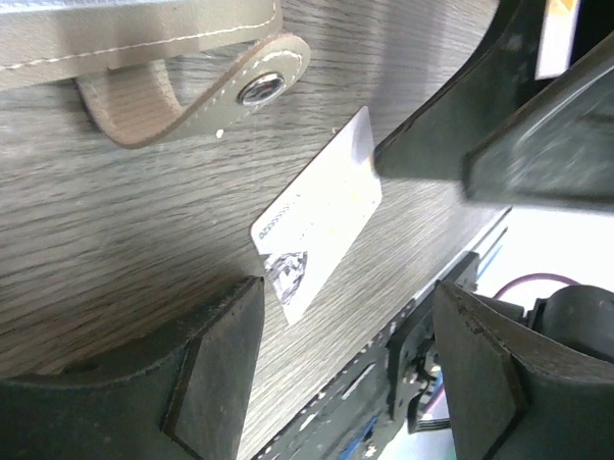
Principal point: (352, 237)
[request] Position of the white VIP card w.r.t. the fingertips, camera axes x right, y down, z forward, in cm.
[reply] (-1.6, -2.1, 2.3)
